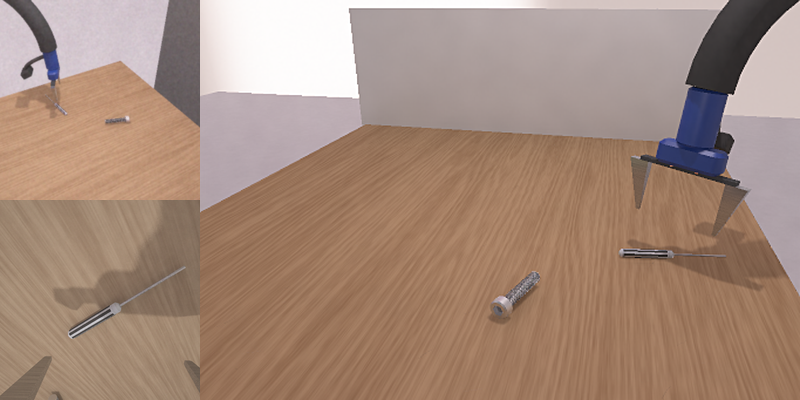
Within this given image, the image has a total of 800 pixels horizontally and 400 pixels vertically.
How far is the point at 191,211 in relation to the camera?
11.7 centimetres

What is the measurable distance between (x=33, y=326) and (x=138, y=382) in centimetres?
18.3

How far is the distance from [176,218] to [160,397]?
0.272m

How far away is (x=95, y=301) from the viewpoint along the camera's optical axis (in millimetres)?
169

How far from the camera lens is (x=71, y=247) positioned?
0.142 meters

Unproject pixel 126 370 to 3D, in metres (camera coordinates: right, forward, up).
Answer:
(0.040, 0.221, -0.108)

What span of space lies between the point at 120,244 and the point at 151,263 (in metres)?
0.036

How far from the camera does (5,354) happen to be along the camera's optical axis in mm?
232

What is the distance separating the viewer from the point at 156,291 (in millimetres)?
154

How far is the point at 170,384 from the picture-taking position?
227 millimetres

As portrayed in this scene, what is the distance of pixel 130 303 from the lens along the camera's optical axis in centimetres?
16.4

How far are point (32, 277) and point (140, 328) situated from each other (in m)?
0.138

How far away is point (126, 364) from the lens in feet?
0.703

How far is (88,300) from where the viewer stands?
16.9cm

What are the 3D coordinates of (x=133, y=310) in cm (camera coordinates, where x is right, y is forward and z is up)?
(3.9, 16.8, -1.2)

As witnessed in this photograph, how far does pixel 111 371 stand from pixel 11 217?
22.8 cm

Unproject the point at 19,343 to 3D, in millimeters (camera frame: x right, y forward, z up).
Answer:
(-115, 216, -62)
